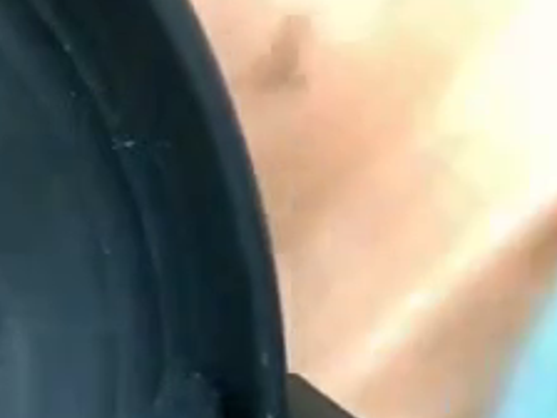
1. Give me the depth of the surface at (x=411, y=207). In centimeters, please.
Roughly 14 cm.
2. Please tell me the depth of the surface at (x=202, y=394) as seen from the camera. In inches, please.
Roughly 4 in.
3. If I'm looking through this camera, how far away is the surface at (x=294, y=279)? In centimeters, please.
Roughly 14 cm.
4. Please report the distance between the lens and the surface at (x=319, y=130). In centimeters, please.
Roughly 14 cm.
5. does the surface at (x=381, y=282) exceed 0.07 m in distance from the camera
Yep.
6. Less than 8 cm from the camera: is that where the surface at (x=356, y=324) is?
Nope.
